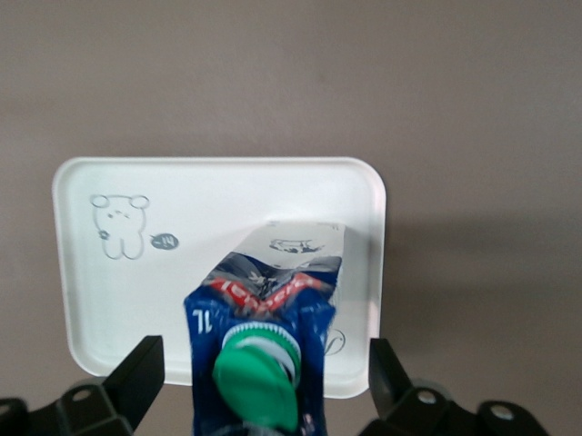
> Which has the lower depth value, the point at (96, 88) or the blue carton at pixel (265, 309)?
The blue carton at pixel (265, 309)
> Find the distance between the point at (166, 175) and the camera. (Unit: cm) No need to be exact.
32 cm
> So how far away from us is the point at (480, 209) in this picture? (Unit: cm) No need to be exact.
30 cm
